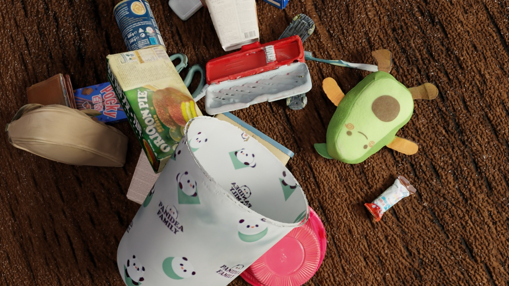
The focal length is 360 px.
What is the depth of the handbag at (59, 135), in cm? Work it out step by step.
Edges: (6, 125), (127, 143)
Actual size parallel to the image plane ~ 23.0 cm
Apparent size = sqrt((127 - 6)**2 + (143 - 125)**2) = 122 px
Distance = focal length * actual size / apparent size = 360 * 23.0 / 122 = 67.9 cm
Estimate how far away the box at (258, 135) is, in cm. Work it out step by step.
Edges: (222, 113), (289, 159)
Actual size parallel to the image plane ~ 16.0 cm
Apparent size = sqrt((289 - 222)**2 + (159 - 113)**2) = 81 px
Distance = focal length * actual size / apparent size = 360 * 16.0 / 81 = 71.1 cm
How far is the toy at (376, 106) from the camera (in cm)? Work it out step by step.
Edges: (323, 91), (438, 91)
Actual size parallel to the image plane ~ 22.0 cm
Apparent size = 438 - 323 = 115 px
Distance = focal length * actual size / apparent size = 360 * 22.0 / 115 = 68.9 cm
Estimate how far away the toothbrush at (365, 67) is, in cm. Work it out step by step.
Edges: (304, 58), (391, 58)
Actual size parallel to the image plane ~ 17.9 cm
Apparent size = 391 - 304 = 87 px
Distance = focal length * actual size / apparent size = 360 * 17.9 / 87 = 74.1 cm
